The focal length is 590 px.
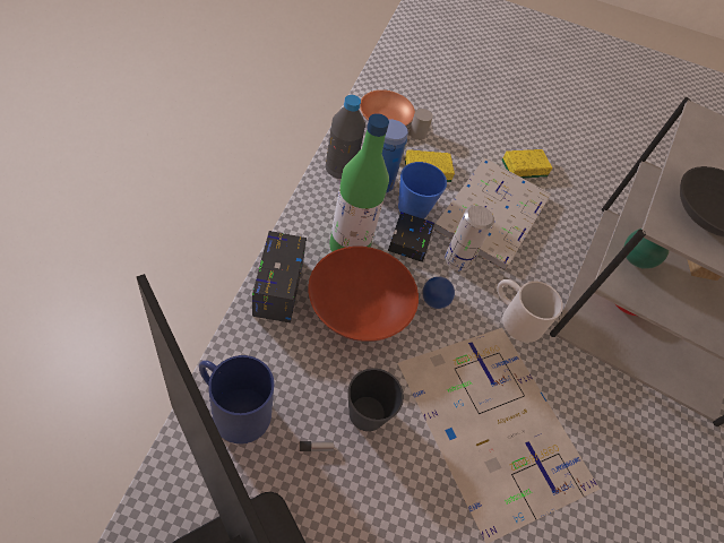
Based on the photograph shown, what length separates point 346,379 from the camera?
943 millimetres

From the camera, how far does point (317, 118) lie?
2.585m

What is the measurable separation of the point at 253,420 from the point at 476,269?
1.713 feet

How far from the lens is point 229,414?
2.521 ft

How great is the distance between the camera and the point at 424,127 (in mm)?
1263

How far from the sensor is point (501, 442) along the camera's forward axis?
0.923 metres

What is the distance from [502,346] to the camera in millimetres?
1024

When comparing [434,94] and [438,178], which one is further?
[434,94]

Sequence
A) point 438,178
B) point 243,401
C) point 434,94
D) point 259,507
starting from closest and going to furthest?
point 259,507, point 243,401, point 438,178, point 434,94

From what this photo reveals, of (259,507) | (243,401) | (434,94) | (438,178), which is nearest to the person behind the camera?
(259,507)

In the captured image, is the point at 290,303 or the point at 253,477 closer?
the point at 253,477

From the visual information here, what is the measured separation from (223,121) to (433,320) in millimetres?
1764

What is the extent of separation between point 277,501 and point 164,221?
1544 mm

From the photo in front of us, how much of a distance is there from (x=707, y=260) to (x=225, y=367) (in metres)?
0.677

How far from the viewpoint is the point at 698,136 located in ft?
3.163

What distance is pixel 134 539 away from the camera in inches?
30.24

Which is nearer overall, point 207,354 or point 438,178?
point 207,354

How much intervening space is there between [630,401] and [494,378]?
9.40 inches

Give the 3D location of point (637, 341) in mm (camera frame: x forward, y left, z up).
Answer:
(1069, -499, -126)

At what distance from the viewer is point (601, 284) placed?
2.995ft

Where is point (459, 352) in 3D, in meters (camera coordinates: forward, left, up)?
(1.004, -0.166, -0.138)

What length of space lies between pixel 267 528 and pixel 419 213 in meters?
0.618

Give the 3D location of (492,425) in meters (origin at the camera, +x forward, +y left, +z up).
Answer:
(0.937, -0.207, -0.245)
